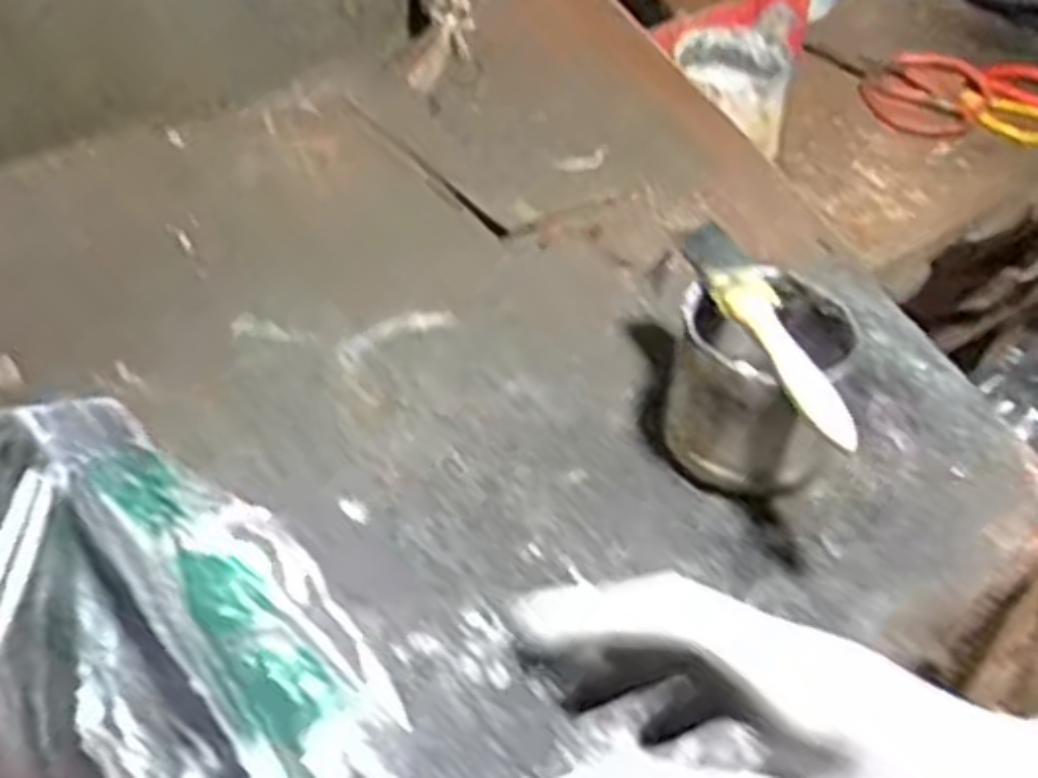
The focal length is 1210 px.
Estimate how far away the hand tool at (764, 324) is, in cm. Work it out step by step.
Opposite edges: (698, 226), (850, 454)
True size across the view ≈ 13.4 cm
Size in the image = √((850 − 698)² + (454 − 226)²) = 274 px
Distance from the camera = focal length × true size ÷ size in the image = 1210 × 13.4 ÷ 274 = 59.2 cm
